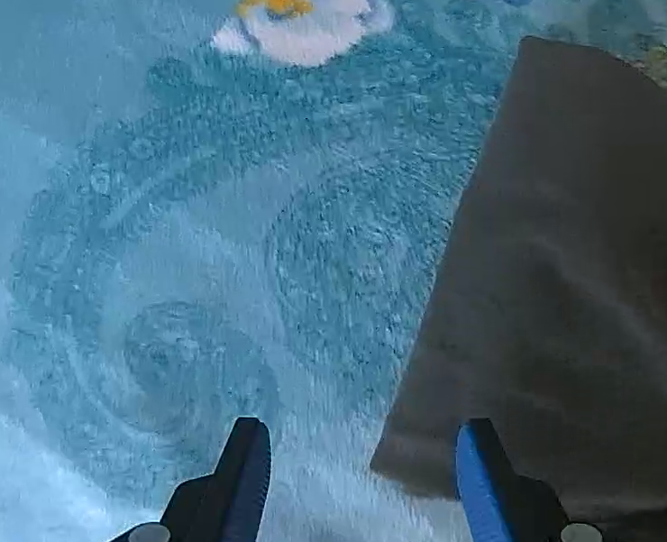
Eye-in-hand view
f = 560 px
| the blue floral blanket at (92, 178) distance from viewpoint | 24.4 cm |
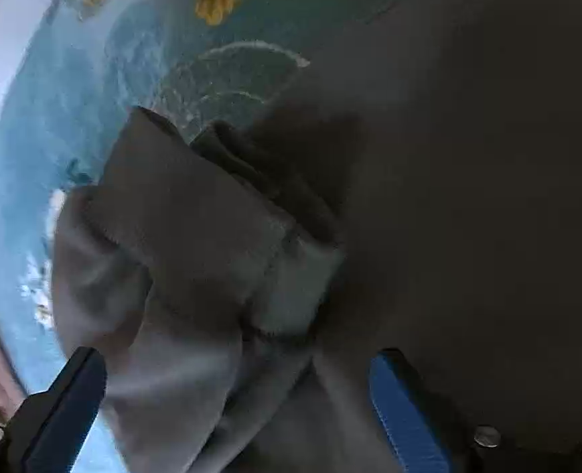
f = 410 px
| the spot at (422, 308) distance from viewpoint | 15.0 cm |
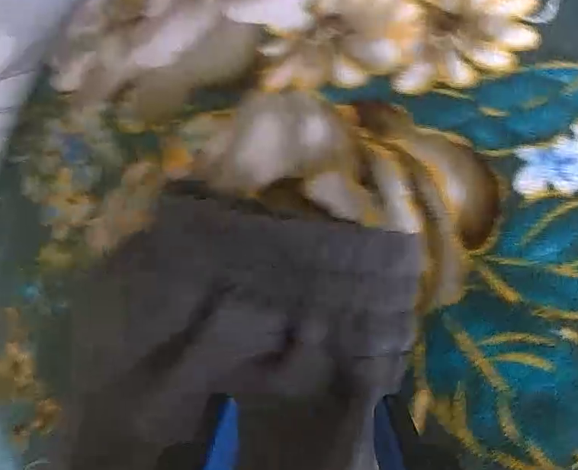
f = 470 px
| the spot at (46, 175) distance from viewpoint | 34.7 cm |
